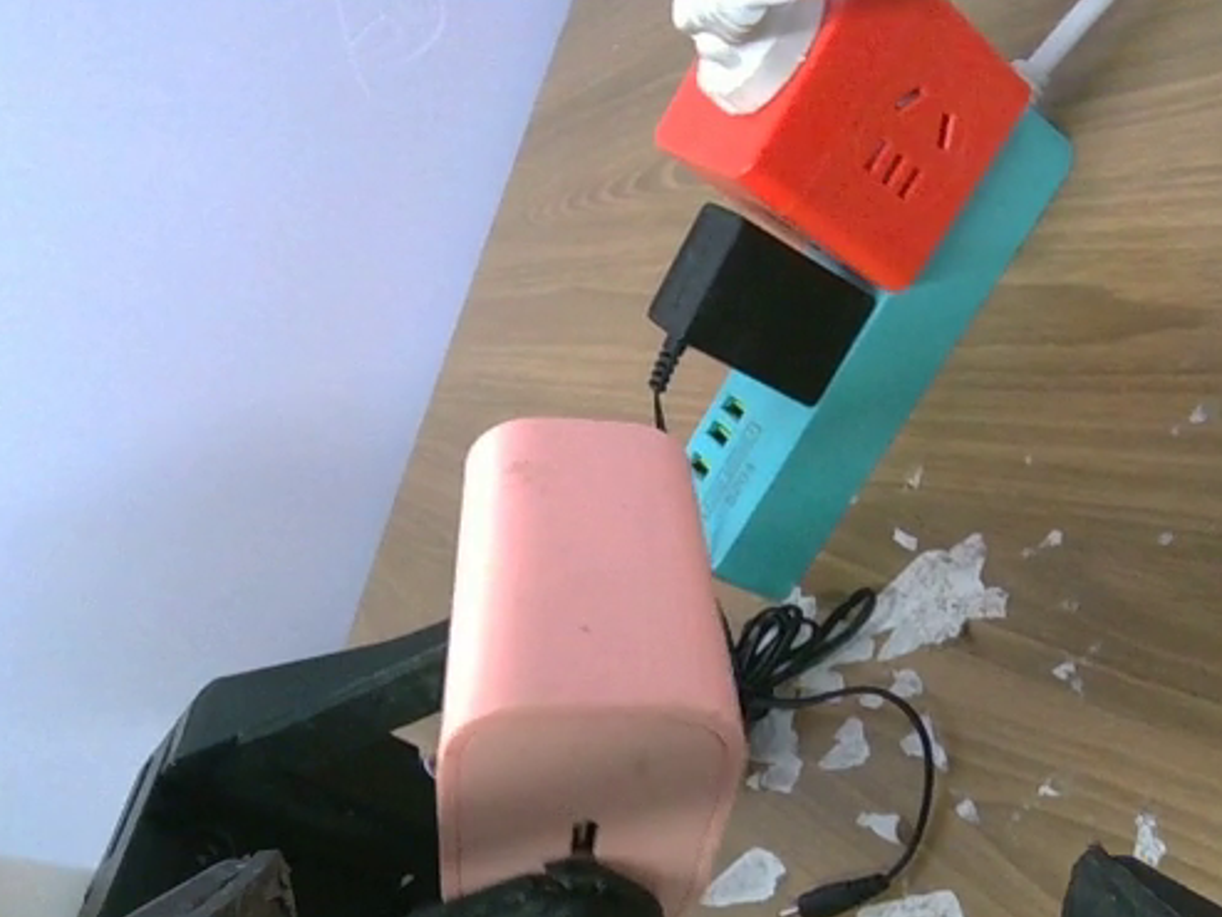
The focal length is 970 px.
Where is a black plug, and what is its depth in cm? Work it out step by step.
Position in the image: (747, 303)
Opposite edges: (662, 283), (830, 379)
Apparent size = √((830 − 662)² + (379 − 283)²) = 193 px
True size ≈ 5.3 cm
Depth = focal length × true size / apparent size = 970 × 5.3 / 193 = 26.6 cm
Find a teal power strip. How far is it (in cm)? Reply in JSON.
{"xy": [779, 464], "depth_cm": 28.0}
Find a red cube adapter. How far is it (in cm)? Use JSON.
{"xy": [866, 154], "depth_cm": 22.9}
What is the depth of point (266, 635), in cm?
67.8
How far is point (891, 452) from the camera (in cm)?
29.0
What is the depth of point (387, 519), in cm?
70.1
